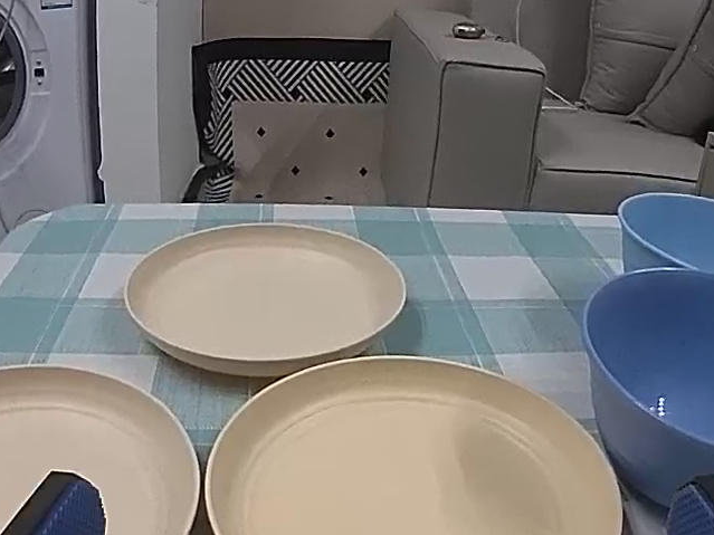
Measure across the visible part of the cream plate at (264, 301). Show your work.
Actual size ~ 19.6 cm
Edge pixels: (125, 301), (403, 301)
Size in the image = 403 - 125 = 278 px
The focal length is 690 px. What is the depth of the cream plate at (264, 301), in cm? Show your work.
Distance from the camera = focal length * actual size / size in the image = 690 * 19.6 / 278 = 48.6 cm
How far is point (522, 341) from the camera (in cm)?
48.2
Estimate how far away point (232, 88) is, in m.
1.79
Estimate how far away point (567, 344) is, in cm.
48.3
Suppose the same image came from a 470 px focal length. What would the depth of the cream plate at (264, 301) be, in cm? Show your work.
Distance from the camera = focal length * actual size / size in the image = 470 * 19.6 / 278 = 33.1 cm
